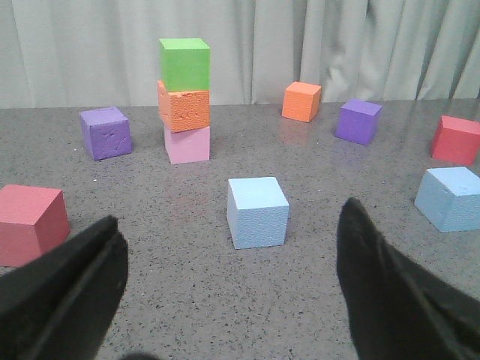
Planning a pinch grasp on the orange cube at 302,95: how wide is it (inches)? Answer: 2.9
